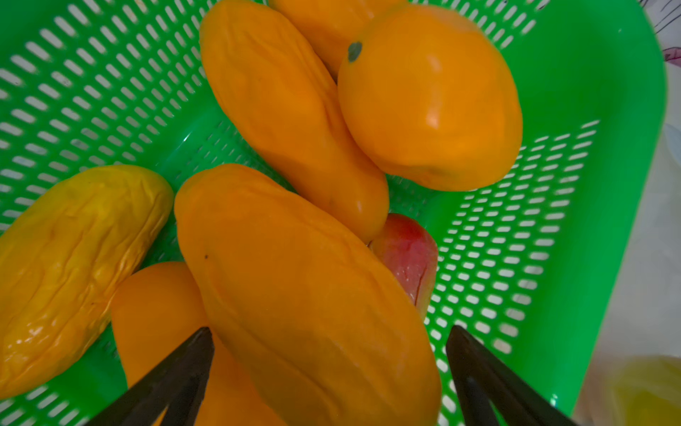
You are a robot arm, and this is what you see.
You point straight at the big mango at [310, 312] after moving 0.007 metres to the left and 0.026 metres up.
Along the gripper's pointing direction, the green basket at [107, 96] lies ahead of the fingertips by 0.080 metres.
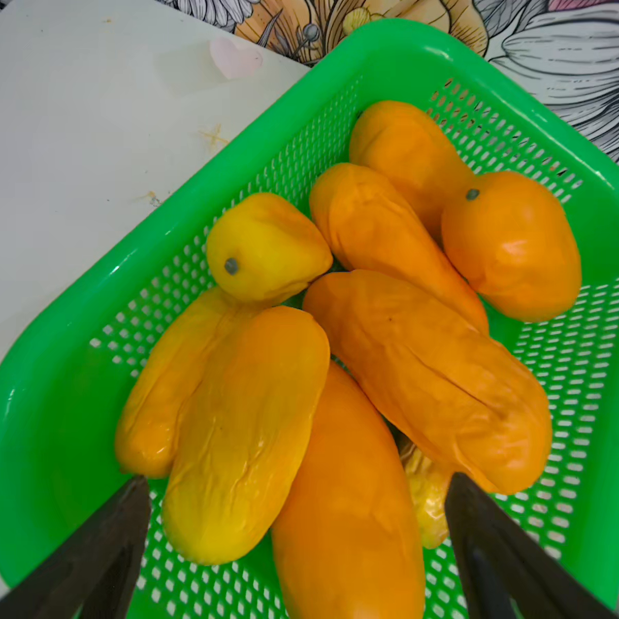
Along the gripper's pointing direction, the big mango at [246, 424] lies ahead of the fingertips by 0.045 metres.
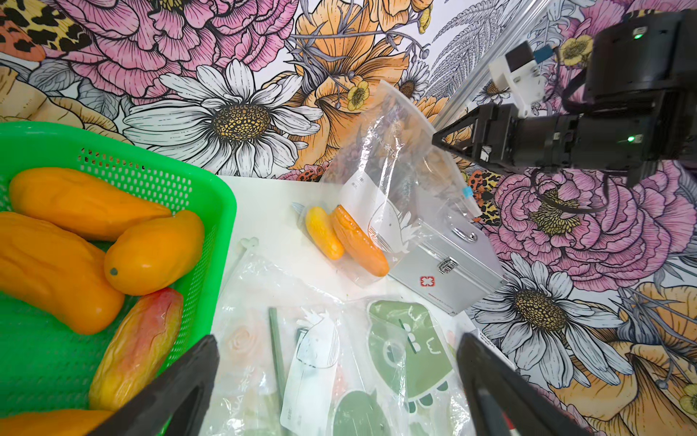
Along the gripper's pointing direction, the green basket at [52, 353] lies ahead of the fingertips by 0.095 metres.
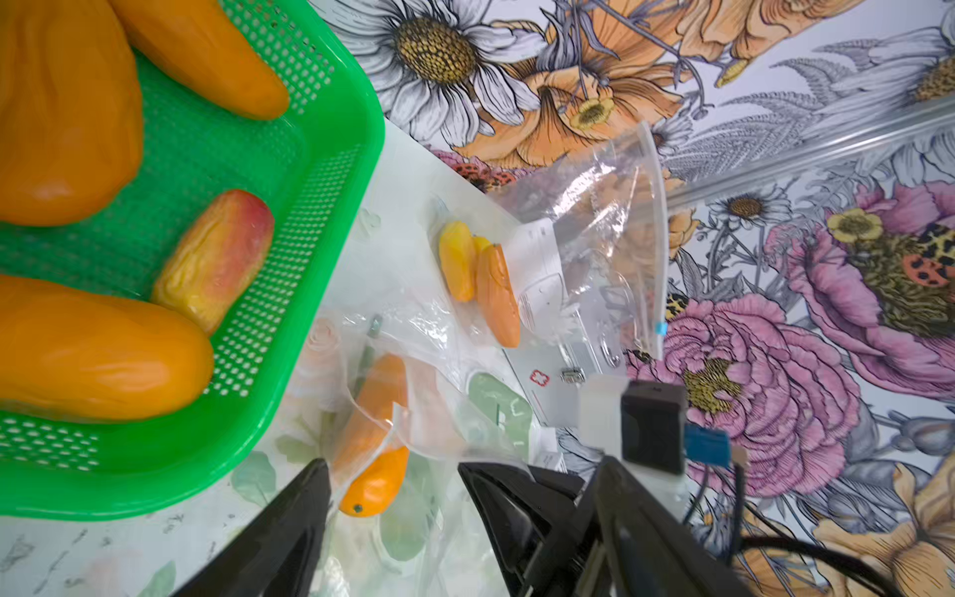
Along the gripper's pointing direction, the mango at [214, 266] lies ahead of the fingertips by 0.172 metres.
